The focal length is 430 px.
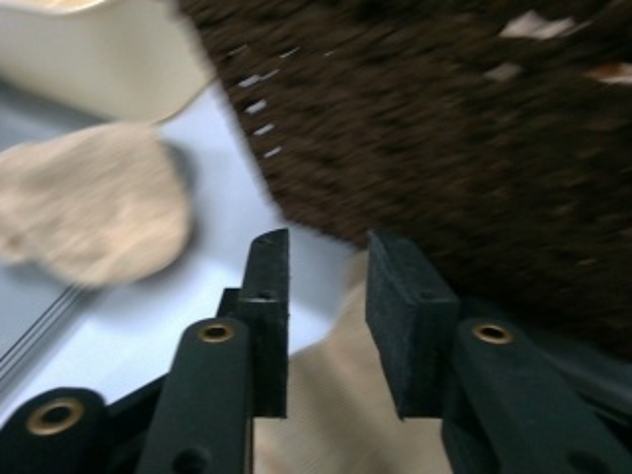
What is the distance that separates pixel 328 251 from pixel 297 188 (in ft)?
0.10

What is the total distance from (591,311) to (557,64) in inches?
3.33

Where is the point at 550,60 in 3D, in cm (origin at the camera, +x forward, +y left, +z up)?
(7.7, -4.1, 3.1)

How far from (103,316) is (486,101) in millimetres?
169

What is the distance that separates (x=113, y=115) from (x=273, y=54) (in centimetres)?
18.4

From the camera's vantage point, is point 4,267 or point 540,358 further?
point 4,267

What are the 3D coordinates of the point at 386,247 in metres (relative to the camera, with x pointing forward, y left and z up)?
(0.094, -0.015, -0.002)

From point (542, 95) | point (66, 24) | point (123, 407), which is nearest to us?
point (123, 407)

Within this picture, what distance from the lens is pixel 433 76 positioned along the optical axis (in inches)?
3.66

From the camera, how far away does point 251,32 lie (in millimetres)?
113

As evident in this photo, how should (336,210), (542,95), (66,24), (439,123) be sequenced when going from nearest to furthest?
1. (542,95)
2. (439,123)
3. (336,210)
4. (66,24)

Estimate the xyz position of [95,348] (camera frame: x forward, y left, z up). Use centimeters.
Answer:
(17.4, 9.2, -4.7)

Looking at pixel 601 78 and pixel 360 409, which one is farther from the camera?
pixel 360 409

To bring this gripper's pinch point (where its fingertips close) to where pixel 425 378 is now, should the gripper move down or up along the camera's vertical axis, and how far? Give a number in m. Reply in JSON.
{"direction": "down", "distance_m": 0.019}

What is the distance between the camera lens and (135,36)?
8.33 inches

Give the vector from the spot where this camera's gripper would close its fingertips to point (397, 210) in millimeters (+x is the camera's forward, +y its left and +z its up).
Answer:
(33, -25, 15)

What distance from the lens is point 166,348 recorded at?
169 mm

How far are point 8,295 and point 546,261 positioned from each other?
0.741 feet

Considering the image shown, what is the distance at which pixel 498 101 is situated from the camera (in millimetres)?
91

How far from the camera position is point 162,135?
24.9 cm

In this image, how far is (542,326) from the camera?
0.488ft

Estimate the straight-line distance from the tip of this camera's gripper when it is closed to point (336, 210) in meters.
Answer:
0.06

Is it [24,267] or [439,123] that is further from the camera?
[24,267]

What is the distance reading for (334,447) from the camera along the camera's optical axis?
13.7 centimetres

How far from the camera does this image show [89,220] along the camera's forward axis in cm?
19.3

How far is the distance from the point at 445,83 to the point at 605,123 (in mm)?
31

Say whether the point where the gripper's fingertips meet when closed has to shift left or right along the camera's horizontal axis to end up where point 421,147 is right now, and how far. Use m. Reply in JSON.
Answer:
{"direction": "right", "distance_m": 0.026}
